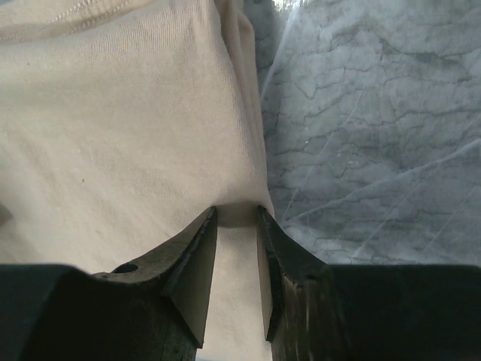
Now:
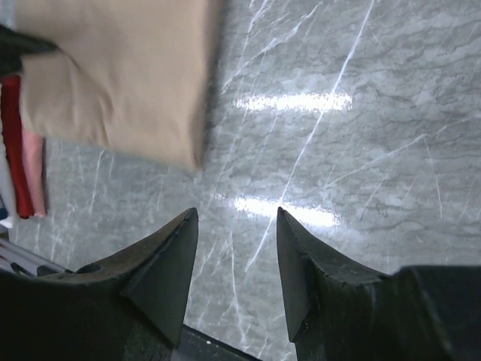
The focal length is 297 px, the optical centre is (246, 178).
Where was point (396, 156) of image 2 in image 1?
[415, 179]
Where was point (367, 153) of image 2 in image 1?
[358, 171]
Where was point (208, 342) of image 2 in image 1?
out of view
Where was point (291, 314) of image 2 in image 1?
on the gripper
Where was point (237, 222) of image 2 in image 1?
hidden
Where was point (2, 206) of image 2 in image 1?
out of view
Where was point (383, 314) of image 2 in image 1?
on the gripper
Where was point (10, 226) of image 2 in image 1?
out of view
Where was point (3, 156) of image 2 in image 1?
out of view
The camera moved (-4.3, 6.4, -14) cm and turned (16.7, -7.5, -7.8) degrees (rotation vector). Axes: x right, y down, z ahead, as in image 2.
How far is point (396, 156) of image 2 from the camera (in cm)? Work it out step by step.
Match in image 1: (415, 179)
Lens distortion: small
With the camera's turn undone = (415, 179) rotated by (-16.7, 7.5, 7.8) degrees = (475, 303)
Disparity in y = 303 - 156 = 147 px
Pixels from centre = 303 - 178 = 125 px
Depth = (focal length * move down - pixels from centre * move ahead) / disparity = (297 * 6.4 - 125 * (-14)) / 147 = (1900.8 - (-1750)) / 147 = 3650.8 / 147 = 24.8 cm
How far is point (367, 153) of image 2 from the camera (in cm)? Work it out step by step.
Match in image 1: (358, 171)
Lens distortion: small
With the camera's turn undone = (358, 171) rotated by (-16.7, 7.5, 7.8) degrees = (405, 282)
Disparity in y = 282 - 153 = 129 px
Pixels from centre = 282 - 178 = 104 px
Depth = (focal length * move down - pixels from centre * move ahead) / disparity = (297 * 6.4 - 104 * (-14)) / 129 = (1900.8 - (-1456)) / 129 = 3356.8 / 129 = 26.0 cm
